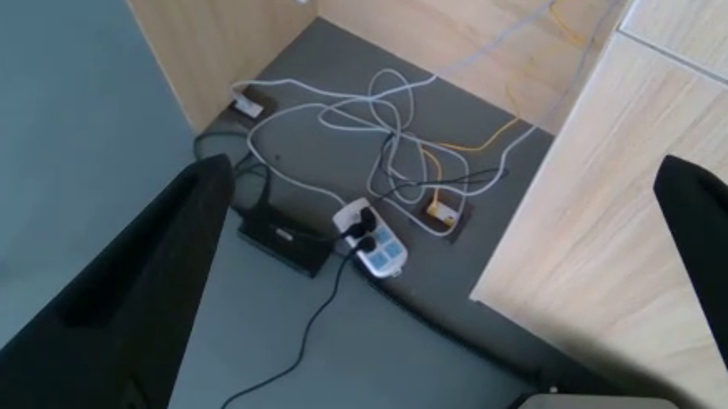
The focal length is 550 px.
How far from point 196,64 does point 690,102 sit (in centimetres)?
91.4

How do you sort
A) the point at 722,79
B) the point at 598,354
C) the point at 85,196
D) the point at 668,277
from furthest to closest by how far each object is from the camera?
1. the point at 85,196
2. the point at 598,354
3. the point at 668,277
4. the point at 722,79

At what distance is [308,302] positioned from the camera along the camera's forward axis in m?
1.068

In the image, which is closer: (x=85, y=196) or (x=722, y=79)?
(x=722, y=79)

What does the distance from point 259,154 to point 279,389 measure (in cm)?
47.7

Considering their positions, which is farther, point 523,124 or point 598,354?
point 523,124

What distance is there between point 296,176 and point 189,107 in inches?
9.95

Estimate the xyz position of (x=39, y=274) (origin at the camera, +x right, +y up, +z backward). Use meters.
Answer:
(-0.608, -0.132, -1.101)

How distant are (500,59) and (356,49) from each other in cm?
35.7

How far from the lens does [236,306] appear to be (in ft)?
3.499

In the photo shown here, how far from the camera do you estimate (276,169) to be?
3.864 feet

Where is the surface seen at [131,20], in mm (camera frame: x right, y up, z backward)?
(-562, 446, -1388)

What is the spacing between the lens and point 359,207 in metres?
1.105

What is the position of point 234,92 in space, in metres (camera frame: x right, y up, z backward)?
(-0.281, 0.244, -1.239)

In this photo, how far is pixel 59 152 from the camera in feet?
3.992

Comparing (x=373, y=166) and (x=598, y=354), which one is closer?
(x=598, y=354)

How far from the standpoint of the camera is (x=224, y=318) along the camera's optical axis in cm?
105.7

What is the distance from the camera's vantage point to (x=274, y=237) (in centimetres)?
109.4

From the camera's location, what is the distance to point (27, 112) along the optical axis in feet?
4.144

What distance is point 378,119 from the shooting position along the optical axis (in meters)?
1.227

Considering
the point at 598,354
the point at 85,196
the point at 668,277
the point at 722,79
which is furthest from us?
the point at 85,196

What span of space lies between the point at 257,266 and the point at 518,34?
675 millimetres

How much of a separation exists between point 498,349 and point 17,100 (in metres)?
1.152
